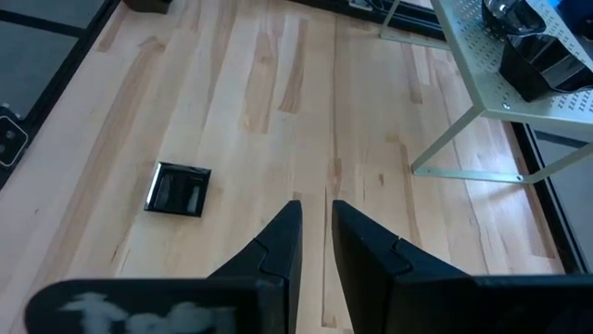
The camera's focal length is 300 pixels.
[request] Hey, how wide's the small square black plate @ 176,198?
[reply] Approximately 61 millimeters.
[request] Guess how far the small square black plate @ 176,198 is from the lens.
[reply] That's 348 millimeters.
